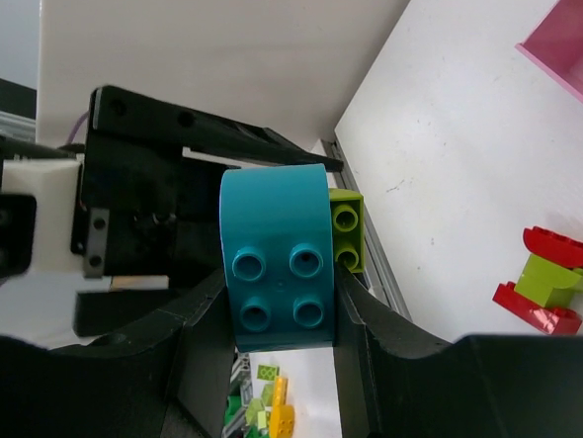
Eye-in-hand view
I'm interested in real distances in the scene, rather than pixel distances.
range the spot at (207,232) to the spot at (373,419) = 18.8 cm
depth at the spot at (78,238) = 20.9 cm
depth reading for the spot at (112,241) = 21.2 cm
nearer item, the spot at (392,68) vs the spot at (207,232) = the spot at (207,232)
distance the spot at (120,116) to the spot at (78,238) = 7.1 cm
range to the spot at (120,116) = 18.9 cm
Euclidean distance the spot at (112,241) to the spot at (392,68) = 59.3 cm
